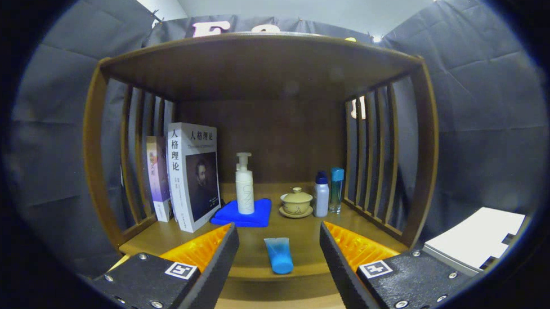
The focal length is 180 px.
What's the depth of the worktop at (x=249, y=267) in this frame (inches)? 9.6 in.
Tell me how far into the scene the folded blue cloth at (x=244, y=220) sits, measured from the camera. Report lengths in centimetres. 40.0 cm.
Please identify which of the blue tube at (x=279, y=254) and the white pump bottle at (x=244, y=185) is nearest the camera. The blue tube.
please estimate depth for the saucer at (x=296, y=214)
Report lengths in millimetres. 434 mm.
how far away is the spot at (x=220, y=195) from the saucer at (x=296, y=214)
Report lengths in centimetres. 24.7 cm.
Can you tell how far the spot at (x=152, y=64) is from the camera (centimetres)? 21.6 cm.
